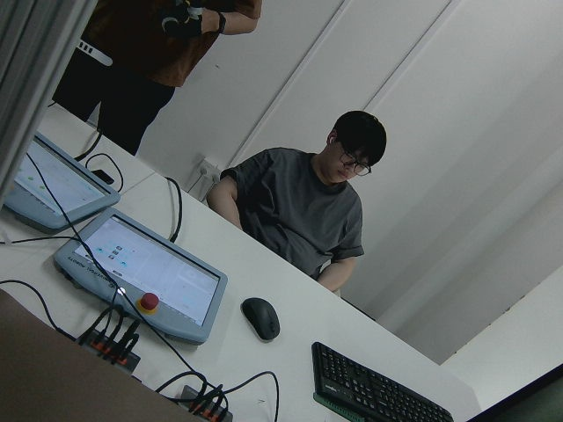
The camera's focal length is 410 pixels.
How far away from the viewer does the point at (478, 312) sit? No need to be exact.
77 in

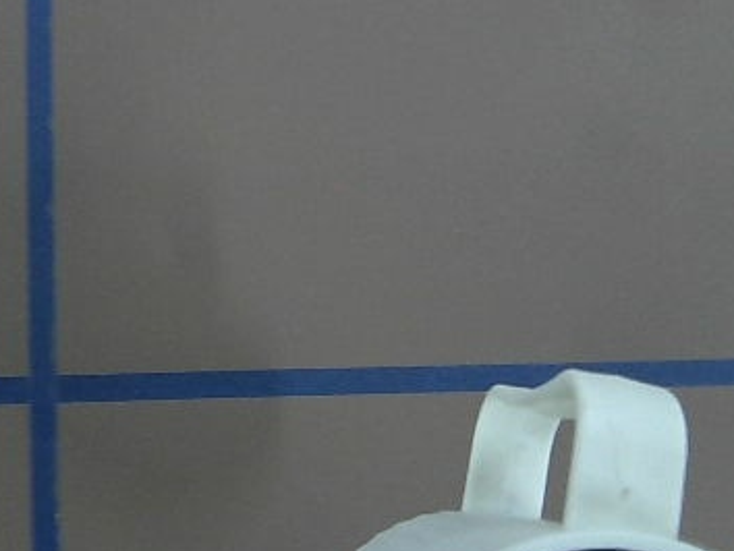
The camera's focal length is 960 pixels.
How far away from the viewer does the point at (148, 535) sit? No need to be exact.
13 in

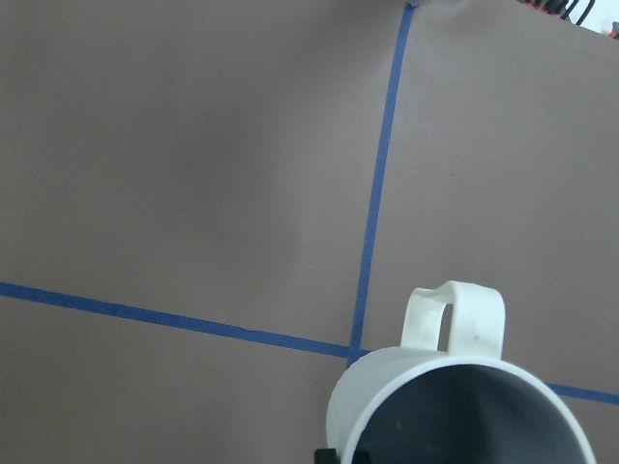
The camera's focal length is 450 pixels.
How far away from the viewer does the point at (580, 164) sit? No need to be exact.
19 in

